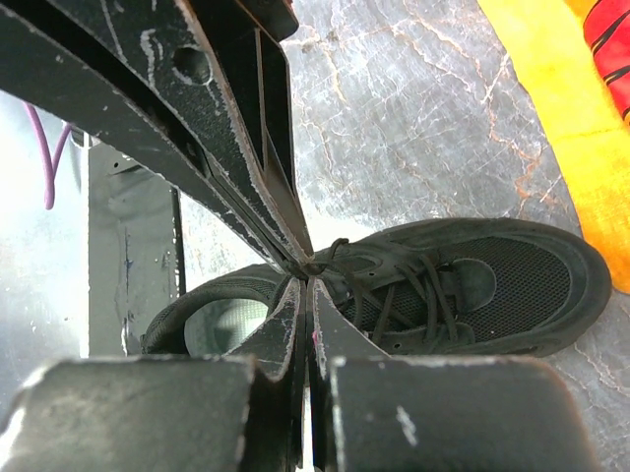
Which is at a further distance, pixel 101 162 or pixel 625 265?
pixel 101 162

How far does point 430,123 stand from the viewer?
1.016 feet

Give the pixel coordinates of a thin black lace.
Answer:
[335,248]

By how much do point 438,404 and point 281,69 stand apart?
5.31 inches

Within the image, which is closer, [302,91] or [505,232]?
[505,232]

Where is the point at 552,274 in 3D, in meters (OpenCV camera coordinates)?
(0.127, 0.020, 0.202)

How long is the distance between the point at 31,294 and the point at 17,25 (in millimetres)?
469

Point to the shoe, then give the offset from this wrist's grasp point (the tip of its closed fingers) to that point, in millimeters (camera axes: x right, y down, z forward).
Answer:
(512,285), offset (107, 5, 53)

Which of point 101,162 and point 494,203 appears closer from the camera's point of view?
point 494,203

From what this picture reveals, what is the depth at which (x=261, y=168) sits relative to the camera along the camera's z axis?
4.59 inches

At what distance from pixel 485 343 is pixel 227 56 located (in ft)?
0.61

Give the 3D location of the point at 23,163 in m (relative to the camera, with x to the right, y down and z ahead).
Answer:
(-0.381, -0.096, 0.500)

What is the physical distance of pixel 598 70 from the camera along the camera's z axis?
24.0 centimetres

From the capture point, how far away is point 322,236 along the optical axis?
32.4 cm

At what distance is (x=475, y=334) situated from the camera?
203 millimetres

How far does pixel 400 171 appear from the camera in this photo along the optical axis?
0.31m

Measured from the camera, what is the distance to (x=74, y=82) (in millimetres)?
84

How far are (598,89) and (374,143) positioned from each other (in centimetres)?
15.5

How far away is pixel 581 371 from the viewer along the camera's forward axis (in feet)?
0.79
